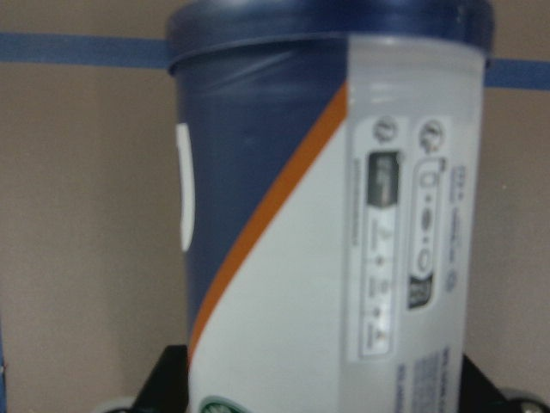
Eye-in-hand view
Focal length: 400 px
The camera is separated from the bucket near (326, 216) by 2.8 inches.
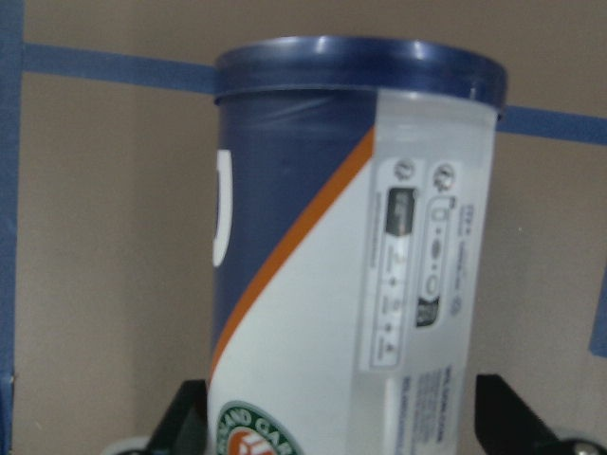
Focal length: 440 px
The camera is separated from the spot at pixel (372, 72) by 3.3 inches.
